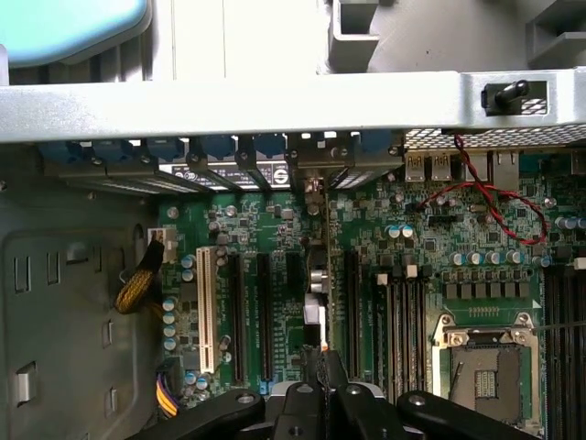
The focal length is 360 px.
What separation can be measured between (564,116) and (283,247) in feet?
0.595

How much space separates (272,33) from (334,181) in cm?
14.9

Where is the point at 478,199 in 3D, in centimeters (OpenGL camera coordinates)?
(13.3, 1.8, -25.7)

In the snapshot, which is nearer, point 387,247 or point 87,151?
point 87,151

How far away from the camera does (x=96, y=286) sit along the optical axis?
0.190 metres

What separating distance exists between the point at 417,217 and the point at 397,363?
105 mm

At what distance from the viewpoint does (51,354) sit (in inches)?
5.99

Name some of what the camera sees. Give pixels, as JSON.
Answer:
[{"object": "gpu", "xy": [327, 261]}]

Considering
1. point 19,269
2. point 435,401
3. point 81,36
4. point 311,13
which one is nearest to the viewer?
point 435,401

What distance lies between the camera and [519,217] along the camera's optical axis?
0.256m

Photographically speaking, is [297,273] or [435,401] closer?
[435,401]

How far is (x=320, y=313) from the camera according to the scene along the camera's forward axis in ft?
0.625

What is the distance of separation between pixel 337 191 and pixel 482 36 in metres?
0.165

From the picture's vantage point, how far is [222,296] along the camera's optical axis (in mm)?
258

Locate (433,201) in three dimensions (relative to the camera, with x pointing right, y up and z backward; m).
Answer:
(0.099, 0.016, -0.253)

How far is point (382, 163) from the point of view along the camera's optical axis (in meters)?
0.148

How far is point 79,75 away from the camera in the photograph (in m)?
0.276

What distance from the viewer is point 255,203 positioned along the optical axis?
0.258 meters
